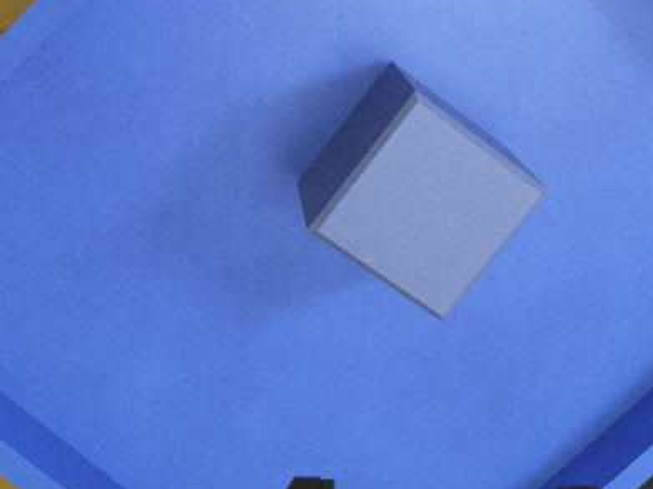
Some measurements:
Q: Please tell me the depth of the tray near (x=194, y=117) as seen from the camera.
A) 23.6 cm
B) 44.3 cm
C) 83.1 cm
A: A
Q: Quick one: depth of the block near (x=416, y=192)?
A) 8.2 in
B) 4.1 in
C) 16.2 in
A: A
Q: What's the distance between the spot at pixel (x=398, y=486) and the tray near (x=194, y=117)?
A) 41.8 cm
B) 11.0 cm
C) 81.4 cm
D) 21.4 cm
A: B
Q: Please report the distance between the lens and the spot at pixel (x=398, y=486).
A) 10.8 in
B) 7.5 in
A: A
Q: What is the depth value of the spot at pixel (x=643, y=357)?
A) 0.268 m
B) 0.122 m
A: A
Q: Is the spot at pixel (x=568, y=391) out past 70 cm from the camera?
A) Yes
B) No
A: B
